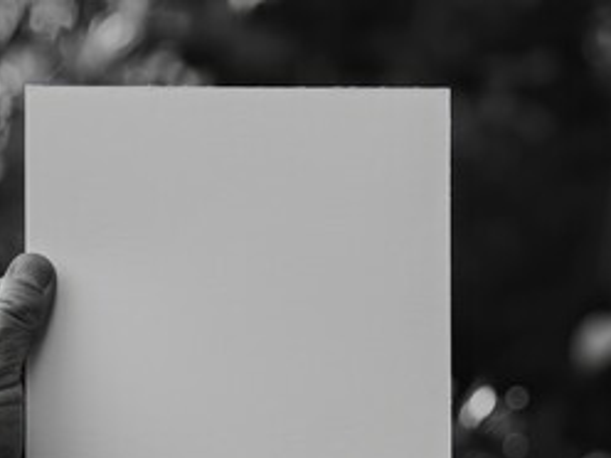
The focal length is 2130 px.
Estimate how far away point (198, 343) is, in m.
1.019
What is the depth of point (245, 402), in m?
1.020
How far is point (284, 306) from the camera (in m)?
1.035
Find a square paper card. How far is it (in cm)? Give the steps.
Position in the image: (242, 289)
Endpoints: (30, 249), (449, 318)
Size in pixels = √((449 - 30)² + (318 - 249)²) = 425 px
Actual size ≈ 20.5 cm
Distance = focal length × actual size / size in pixels = 2130 × 20.5 / 425 = 102.7 cm
